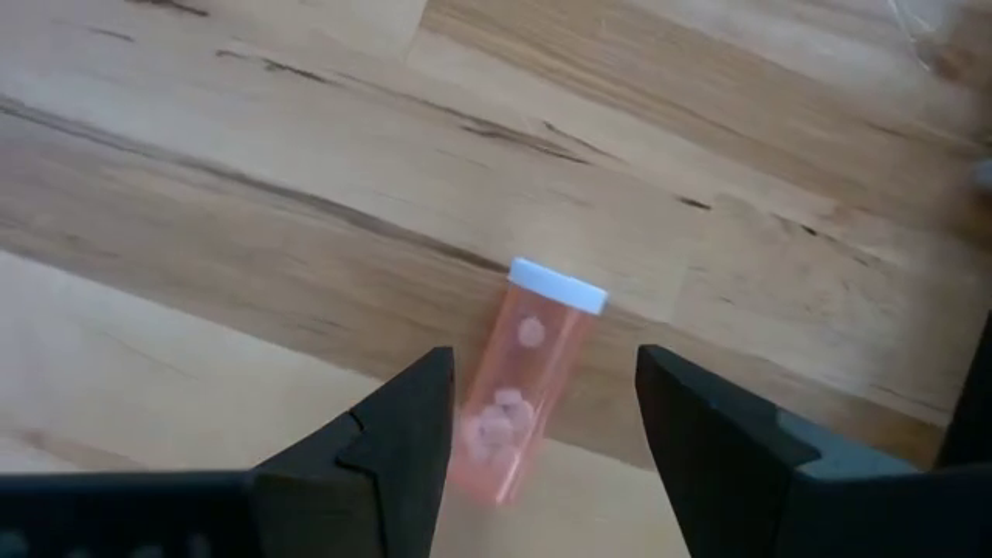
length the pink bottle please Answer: 7.1 centimeters
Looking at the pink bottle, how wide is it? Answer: 2.6 centimeters
